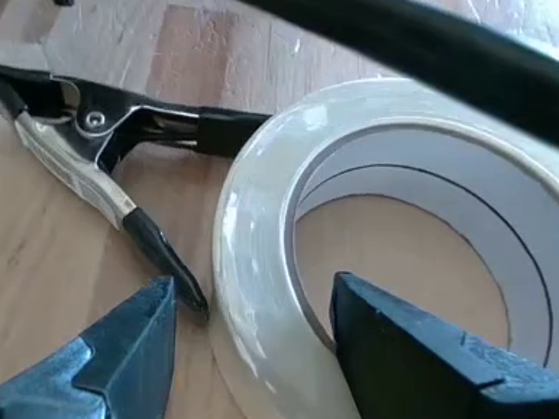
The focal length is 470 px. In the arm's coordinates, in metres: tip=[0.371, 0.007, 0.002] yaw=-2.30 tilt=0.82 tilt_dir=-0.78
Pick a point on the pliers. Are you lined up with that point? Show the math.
Pliers: at (80, 119)
Going straight down, the gripper lands at: (257, 294)
Gap right in the picture: about -0.047 m
Gap up in the picture: about 0.050 m
Picture right, in the arm's axes = (cos(yaw), sin(yaw)) = (cos(-2.30), sin(-2.30)) = (-0.666, -0.746)
Picture up, in the arm's axes = (-sin(yaw), cos(yaw)) = (0.746, -0.666)
Move = gap right * picture right + gap up * picture up = -0.047 * (-0.666, -0.746) + 0.050 * (0.746, -0.666) = (0.069, 0.002) m
Target = tip + move = (0.371, 0.007) + (0.069, 0.002) = (0.440, 0.009) m
Length of the move = sqrt(0.069^2 + 0.002^2) = 0.069 m
Lined up (within 0.02 m)? 0.069 >= 0.02, so no
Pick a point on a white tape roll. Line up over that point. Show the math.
White tape roll: at (375, 138)
Going straight down, the gripper lands at: (257, 294)
Gap right in the picture: about 0.031 m
Gap up in the picture: about 0.039 m
Picture right, in the arm's axes = (cos(yaw), sin(yaw)) = (cos(-2.30), sin(-2.30)) = (-0.666, -0.746)
Picture up, in the arm's axes = (-sin(yaw), cos(yaw)) = (0.746, -0.666)
Move = gap right * picture right + gap up * picture up = 0.031 * (-0.666, -0.746) + 0.039 * (0.746, -0.666) = (0.008, -0.049) m
Target = tip + move = (0.371, 0.007) + (0.008, -0.049) = (0.379, -0.042) m
Length of the move = sqrt(0.008^2 + (-0.049)^2) = 0.050 m
Lined up to begin with (within 0.02 m)? 0.050 >= 0.02, so no
